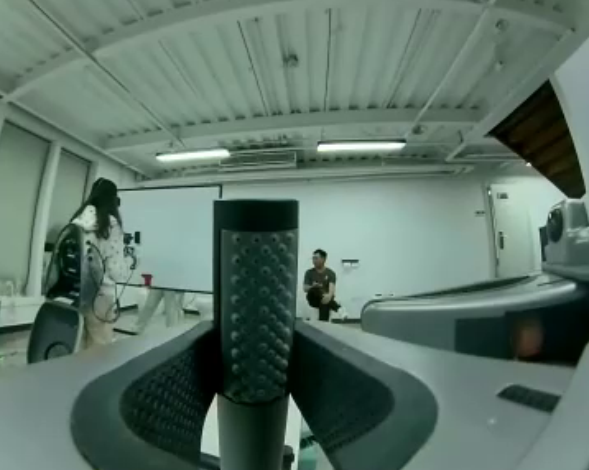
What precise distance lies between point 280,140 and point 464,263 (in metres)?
4.636

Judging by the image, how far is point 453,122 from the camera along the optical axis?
3.458 m

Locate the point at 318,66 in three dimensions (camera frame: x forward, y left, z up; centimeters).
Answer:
(253.8, -34.1, 195.4)

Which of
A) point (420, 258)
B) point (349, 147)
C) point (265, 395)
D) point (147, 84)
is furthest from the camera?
point (420, 258)

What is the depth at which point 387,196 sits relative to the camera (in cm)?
508.1

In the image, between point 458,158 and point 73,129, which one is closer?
point 73,129

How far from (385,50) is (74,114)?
429.2 cm

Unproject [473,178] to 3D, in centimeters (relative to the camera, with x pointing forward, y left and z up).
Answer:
(516.3, -413.6, 117.6)

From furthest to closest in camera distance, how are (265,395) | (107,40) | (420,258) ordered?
(420,258)
(107,40)
(265,395)

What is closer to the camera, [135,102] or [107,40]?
[107,40]

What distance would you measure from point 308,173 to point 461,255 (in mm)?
3736

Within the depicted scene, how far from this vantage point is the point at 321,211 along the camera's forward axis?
502.1 cm

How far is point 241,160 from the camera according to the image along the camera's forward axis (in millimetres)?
4444

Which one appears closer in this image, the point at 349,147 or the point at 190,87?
the point at 190,87

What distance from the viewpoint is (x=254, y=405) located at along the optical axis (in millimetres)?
94

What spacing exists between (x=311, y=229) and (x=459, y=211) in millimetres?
3318

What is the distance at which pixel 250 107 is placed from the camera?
10.562 ft

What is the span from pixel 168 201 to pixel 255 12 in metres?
1.945

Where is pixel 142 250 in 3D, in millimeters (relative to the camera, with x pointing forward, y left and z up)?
(2235, 1529, -193)

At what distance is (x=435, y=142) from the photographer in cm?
428.9

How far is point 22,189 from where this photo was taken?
2164 mm

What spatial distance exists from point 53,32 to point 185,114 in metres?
2.042

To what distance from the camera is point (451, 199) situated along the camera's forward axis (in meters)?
5.121
